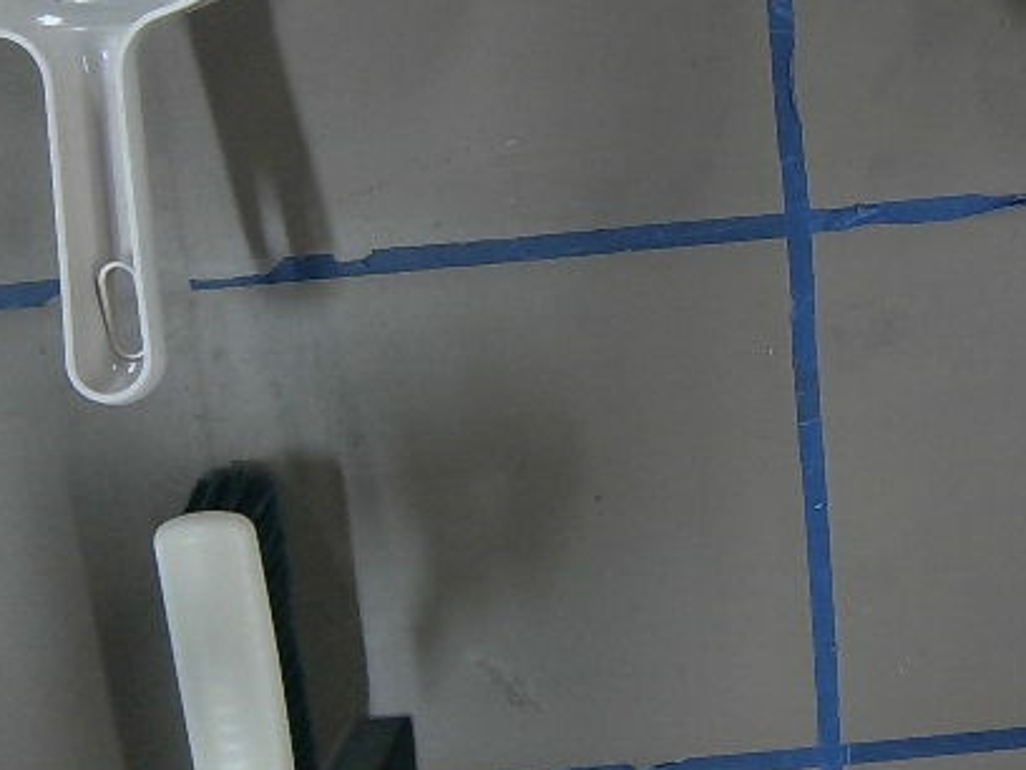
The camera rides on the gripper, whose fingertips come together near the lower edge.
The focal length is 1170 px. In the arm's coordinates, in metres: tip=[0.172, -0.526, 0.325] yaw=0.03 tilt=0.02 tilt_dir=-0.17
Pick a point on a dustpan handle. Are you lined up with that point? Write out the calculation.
Dustpan handle: at (86, 64)
Where the gripper would land: (691, 362)
Offset right in the image ≈ -0.211 m
Offset up in the image ≈ 0.119 m
Image right, in the arm's axes = (cos(yaw), sin(yaw)) = (cos(0.03), sin(0.03)) = (1.000, 0.030)
Image up, in the arm's axes = (-sin(yaw), cos(yaw)) = (-0.030, 1.000)
Move = offset right × image right + offset up × image up = -0.211 × (1.000, 0.030) + 0.119 × (-0.030, 1.000) = (-0.215, 0.113) m
New position = tip + move = (0.172, -0.526) + (-0.215, 0.113) = (-0.043, -0.413) m
Length of the move = √((-0.215)² + 0.113²) = 0.243 m
Lined up (within 0.02 m)? 0.243 ≥ 0.02, so no
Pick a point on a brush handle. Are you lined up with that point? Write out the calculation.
Brush handle: at (209, 567)
Where the gripper would land: (691, 362)
Offset right in the image ≈ -0.185 m
Offset up in the image ≈ -0.066 m
Image right, in the arm's axes = (cos(yaw), sin(yaw)) = (cos(0.03), sin(0.03)) = (1.000, 0.030)
Image up, in the arm's axes = (-sin(yaw), cos(yaw)) = (-0.030, 1.000)
Move = offset right × image right + offset up × image up = -0.185 × (1.000, 0.030) + (-0.066) × (-0.030, 1.000) = (-0.183, -0.072) m
New position = tip + move = (0.172, -0.526) + (-0.183, -0.072) = (-0.011, -0.598) m
Length of the move = √((-0.183)² + (-0.072)²) = 0.197 m
Lined up (within 0.02 m)? 0.197 ≥ 0.02, so no
